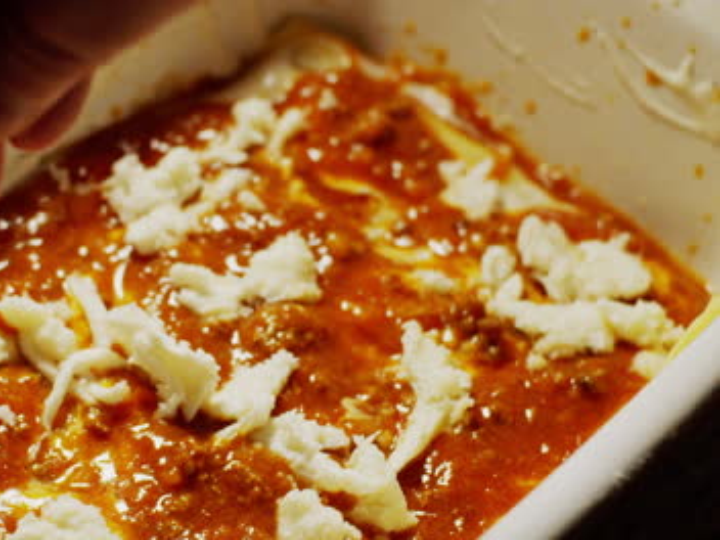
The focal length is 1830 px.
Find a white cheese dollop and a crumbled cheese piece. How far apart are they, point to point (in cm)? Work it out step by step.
White cheese dollop: pixel (336, 475), depth ≈ 33.9 cm
Crumbled cheese piece: pixel (581, 324), depth ≈ 36.9 cm
Offset in the image plane ≈ 5.8 cm
Depth offset = 36.9 - 33.9 = 3.0 cm
Straight-line distance = √(offset in the image plane² + depth offset²) = √(5.8² + 3.0²) = 6.5 cm
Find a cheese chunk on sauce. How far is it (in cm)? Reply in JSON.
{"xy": [254, 283], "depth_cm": 37.2}
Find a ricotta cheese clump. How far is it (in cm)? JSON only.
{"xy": [187, 172], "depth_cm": 39.3}
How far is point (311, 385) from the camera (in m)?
0.36
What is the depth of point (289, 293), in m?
0.37
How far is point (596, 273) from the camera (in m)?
0.38
